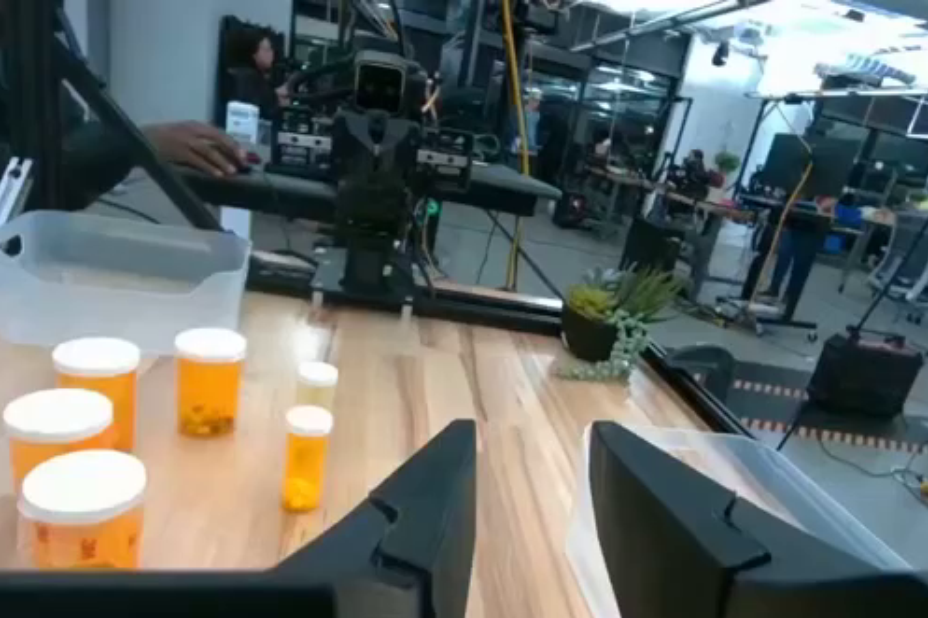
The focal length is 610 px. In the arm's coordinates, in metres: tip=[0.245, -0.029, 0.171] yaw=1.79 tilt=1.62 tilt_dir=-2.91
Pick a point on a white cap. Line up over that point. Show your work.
White cap: pixel (83, 488)
Where the gripper would land: below the picture
Error right in the picture ≈ -0.159 m
Error up in the picture ≈ 0.124 m
Picture right, in the arm's axes = (cos(yaw), sin(yaw)) = (cos(1.79), sin(1.79)) = (-0.217, 0.976)
Picture up, in the arm's axes = (-sin(yaw), cos(yaw)) = (-0.976, -0.217)
Move = error right × picture right + error up × picture up = -0.159 × (-0.217, 0.976) + 0.124 × (-0.976, -0.217) = (-0.087, -0.182) m
Goal = tip + move = (0.245, -0.029) + (-0.087, -0.182) = (0.158, -0.211) m
Distance to move = √((-0.087)² + (-0.182)²) = 0.202 m
Lined up before the move (within 0.02 m)? 0.202 ≥ 0.02, so no
